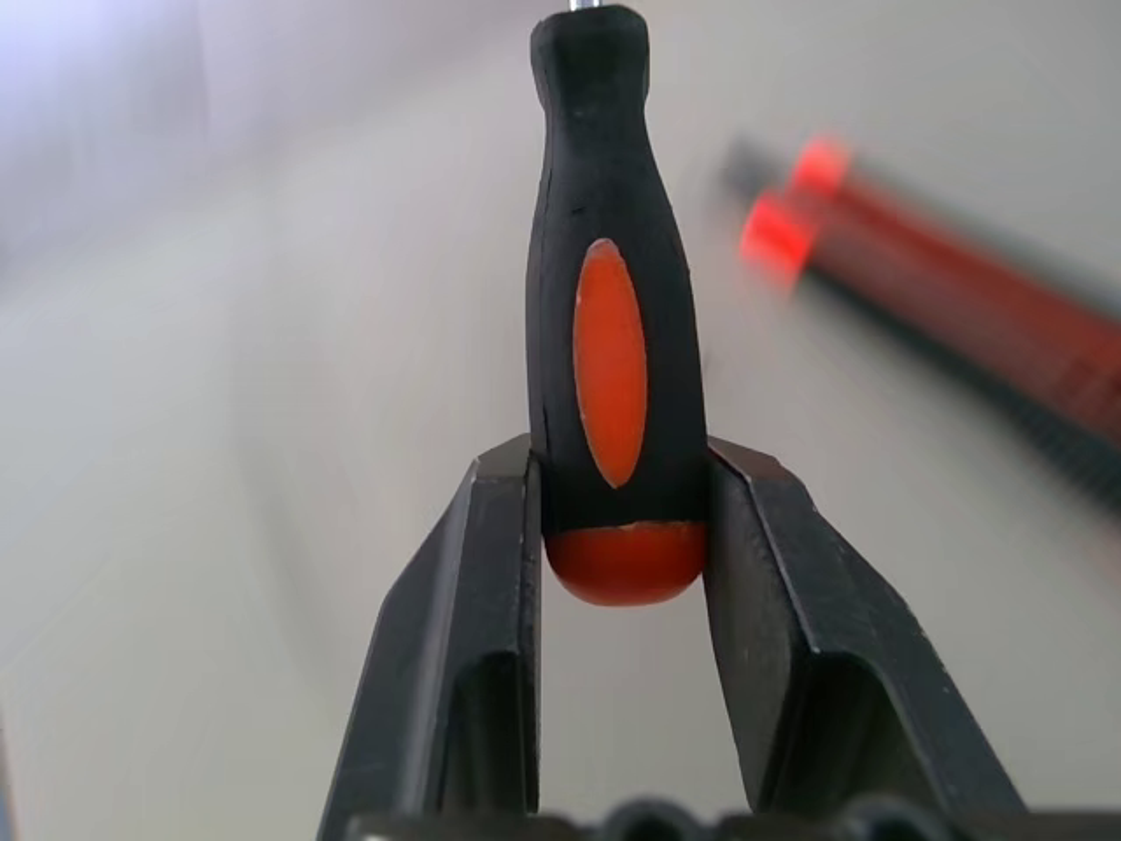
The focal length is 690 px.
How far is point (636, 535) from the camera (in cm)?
8.1
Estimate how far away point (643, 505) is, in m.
0.08
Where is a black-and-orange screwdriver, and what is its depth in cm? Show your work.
Pixel: (613, 316)
Opposite edges: (528, 309), (690, 295)
Apparent size = √((690 − 528)² + (309 − 295)²) = 163 px
Actual size ≈ 2.0 cm
Distance from the camera = focal length × actual size / apparent size = 690 × 2.0 / 163 = 8.5 cm
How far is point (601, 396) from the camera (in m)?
0.08
